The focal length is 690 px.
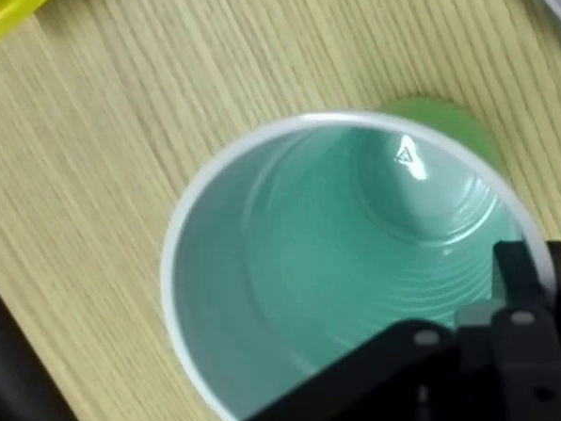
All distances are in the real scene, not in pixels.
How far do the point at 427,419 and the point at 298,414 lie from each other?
0.03m

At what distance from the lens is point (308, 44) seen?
26.0cm

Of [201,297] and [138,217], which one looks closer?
[201,297]

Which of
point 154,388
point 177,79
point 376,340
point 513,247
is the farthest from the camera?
point 154,388

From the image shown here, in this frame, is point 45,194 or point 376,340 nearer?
point 376,340

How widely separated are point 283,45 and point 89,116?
83 millimetres

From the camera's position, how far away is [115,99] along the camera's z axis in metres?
0.28

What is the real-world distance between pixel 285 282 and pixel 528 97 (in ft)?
0.40

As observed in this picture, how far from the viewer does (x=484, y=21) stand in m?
0.24

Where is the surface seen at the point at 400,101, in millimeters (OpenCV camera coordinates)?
(44, -40, 249)

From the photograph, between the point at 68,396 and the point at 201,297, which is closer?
the point at 201,297

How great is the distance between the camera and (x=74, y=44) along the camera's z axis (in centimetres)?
28.1

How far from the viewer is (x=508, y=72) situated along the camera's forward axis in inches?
9.64

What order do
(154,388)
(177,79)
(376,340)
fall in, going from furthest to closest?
(154,388), (177,79), (376,340)

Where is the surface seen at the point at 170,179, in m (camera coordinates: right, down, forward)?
(-0.042, -0.012, 0.286)

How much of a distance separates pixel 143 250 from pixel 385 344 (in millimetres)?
194

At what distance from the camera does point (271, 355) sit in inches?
7.01

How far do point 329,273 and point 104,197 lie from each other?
0.12m

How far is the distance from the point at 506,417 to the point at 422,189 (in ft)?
0.54

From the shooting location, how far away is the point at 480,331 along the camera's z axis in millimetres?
128

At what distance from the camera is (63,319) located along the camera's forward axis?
314mm

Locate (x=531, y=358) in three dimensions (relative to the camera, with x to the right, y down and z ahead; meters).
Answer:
(0.040, 0.024, 0.106)

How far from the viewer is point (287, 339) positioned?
7.30 inches
